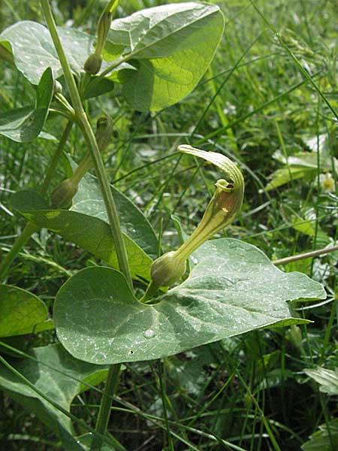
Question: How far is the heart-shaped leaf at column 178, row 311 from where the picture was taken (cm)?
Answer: I'd estimate 22.3 centimeters.

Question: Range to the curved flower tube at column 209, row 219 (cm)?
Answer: Depth: 22.7 centimeters.

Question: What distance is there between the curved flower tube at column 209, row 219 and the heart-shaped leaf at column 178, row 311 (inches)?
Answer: 1.0 inches

